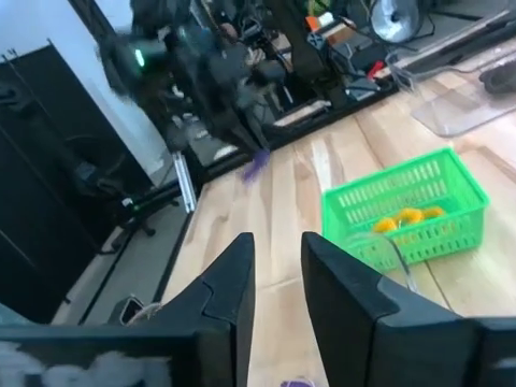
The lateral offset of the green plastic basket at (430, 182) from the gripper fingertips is 195 mm right.
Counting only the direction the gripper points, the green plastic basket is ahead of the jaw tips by 283 mm.
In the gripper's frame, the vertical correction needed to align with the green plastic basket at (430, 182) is 76 mm down.
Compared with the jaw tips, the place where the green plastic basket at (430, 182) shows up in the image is higher.
